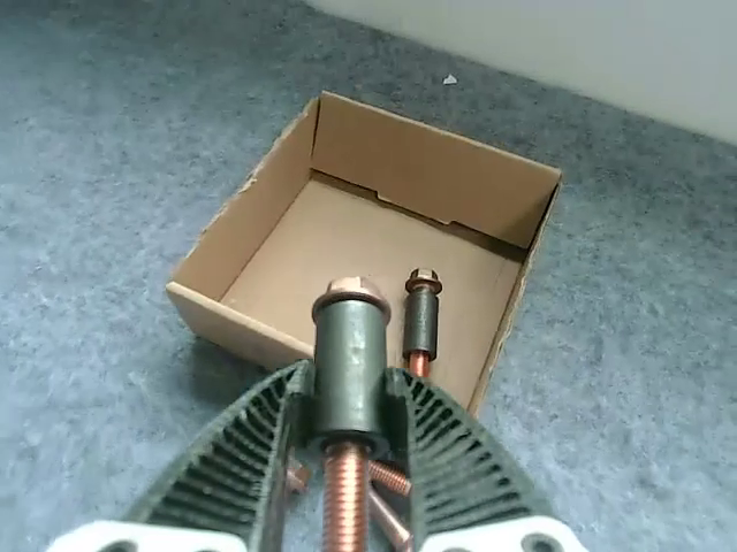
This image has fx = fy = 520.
Prompt: Depth reading at the cardboard box at pixel (x=380, y=230)? Give it in cm. A rough figure will do.
Response: 32

Prompt: So how far away from us is point (x=385, y=399) in this picture? Give it in cm. A rough figure will do.
Response: 12

Prompt: Camera distance of point (x=196, y=107)? Give it in cm. A rough figure will do.
Response: 38

Prompt: Find the distance between point (x=426, y=142) and the cardboard box at pixel (x=380, y=230). Give it in cm. A rough figure will do.
Response: 6

Prompt: Which one is farther, camera-wise: point (x=518, y=227) or point (x=620, y=189)?
Response: point (x=620, y=189)

